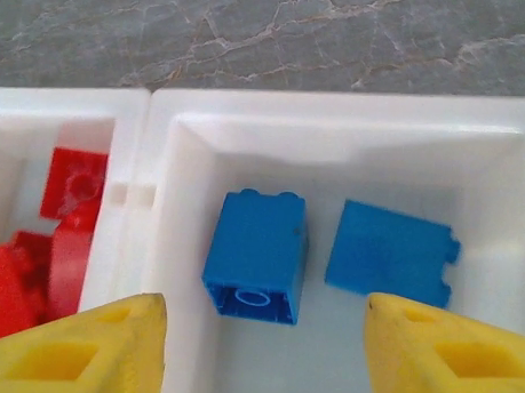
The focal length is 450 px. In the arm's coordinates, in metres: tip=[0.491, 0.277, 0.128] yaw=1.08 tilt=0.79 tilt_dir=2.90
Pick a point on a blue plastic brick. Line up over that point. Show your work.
Blue plastic brick: at (255, 259)
Where the gripper would land: (324, 302)
Offset right in the image ≈ -0.021 m
Offset up in the image ≈ 0.016 m
Image right, in the arm's axes = (cos(yaw), sin(yaw)) = (cos(1.08), sin(1.08)) = (0.471, 0.882)
Image up, in the arm's axes = (-sin(yaw), cos(yaw)) = (-0.882, 0.471)
Move = offset right × image right + offset up × image up = -0.021 × (0.471, 0.882) + 0.016 × (-0.882, 0.471) = (-0.024, -0.011) m
New position = tip + move = (0.491, 0.277) + (-0.024, -0.011) = (0.467, 0.266) m
Length of the move = √((-0.024)² + (-0.011)²) = 0.026 m
Lined up before the move (within 0.02 m)? 0.026 ≥ 0.02, so no
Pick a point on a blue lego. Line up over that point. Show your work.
Blue lego: at (390, 253)
Where the gripper would land: (324, 302)
Offset right in the image ≈ 0.028 m
Offset up in the image ≈ 0.017 m
Image right, in the arm's axes = (cos(yaw), sin(yaw)) = (cos(1.08), sin(1.08)) = (0.471, 0.882)
Image up, in the arm's axes = (-sin(yaw), cos(yaw)) = (-0.882, 0.471)
Move = offset right × image right + offset up × image up = 0.028 × (0.471, 0.882) + 0.017 × (-0.882, 0.471) = (-0.002, 0.033) m
New position = tip + move = (0.491, 0.277) + (-0.002, 0.033) = (0.489, 0.310) m
Length of the move = √((-0.002)² + 0.033²) = 0.033 m
Lined up before the move (within 0.02 m)? 0.033 ≥ 0.02, so no
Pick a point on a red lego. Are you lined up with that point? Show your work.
Red lego: at (74, 182)
Where the gripper would land: (324, 302)
Offset right in the image ≈ -0.102 m
Offset up in the image ≈ 0.050 m
Image right, in the arm's axes = (cos(yaw), sin(yaw)) = (cos(1.08), sin(1.08)) = (0.471, 0.882)
Image up, in the arm's axes = (-sin(yaw), cos(yaw)) = (-0.882, 0.471)
Move = offset right × image right + offset up × image up = -0.102 × (0.471, 0.882) + 0.050 × (-0.882, 0.471) = (-0.092, -0.066) m
New position = tip + move = (0.491, 0.277) + (-0.092, -0.066) = (0.399, 0.211) m
Length of the move = √((-0.092)² + (-0.066)²) = 0.113 m
Lined up (within 0.02 m)? 0.113 ≥ 0.02, so no
